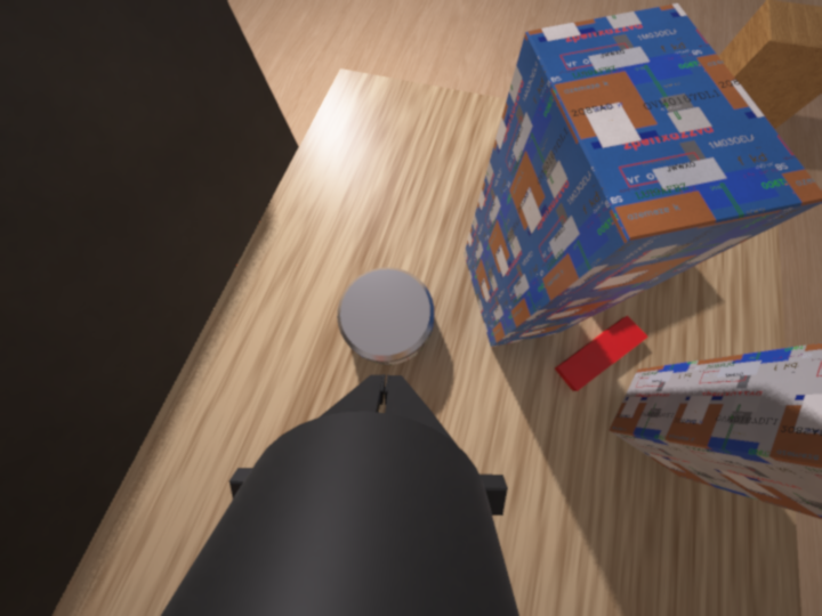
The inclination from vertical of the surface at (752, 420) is 0°.
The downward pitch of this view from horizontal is 72°.
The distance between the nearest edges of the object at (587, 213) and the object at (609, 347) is 2.2 centimeters.
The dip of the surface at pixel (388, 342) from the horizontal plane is 0°.
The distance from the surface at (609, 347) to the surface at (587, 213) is 20.3 centimeters.
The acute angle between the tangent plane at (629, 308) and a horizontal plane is 0°.
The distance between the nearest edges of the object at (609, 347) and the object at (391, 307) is 11.4 centimeters.
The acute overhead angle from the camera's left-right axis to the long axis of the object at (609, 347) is 34°.
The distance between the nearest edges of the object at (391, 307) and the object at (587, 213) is 4.5 centimeters.
